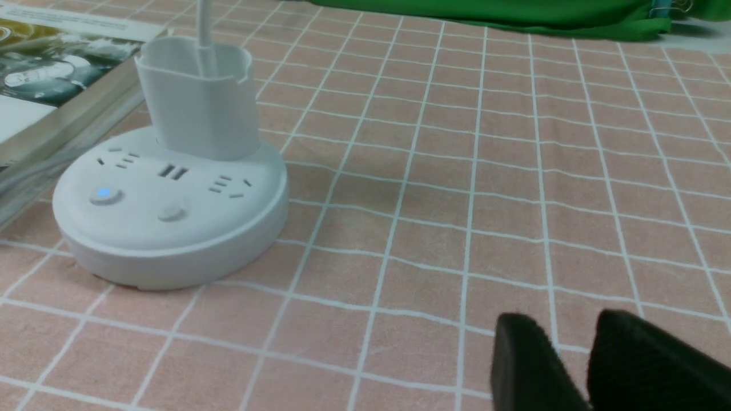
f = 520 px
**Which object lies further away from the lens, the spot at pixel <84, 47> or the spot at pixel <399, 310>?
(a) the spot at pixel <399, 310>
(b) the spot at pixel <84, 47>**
(b)

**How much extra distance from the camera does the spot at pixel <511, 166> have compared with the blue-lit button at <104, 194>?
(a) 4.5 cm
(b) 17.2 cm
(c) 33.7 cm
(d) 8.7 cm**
(d)

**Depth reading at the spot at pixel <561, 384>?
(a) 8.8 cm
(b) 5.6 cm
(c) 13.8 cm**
(a)

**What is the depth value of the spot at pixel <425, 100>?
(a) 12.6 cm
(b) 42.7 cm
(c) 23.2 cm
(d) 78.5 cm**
(b)

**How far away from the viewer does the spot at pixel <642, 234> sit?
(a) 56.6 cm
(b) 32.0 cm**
(b)

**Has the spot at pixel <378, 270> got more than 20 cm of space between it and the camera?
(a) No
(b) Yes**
(b)

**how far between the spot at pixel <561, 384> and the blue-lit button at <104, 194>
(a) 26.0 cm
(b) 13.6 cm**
(a)

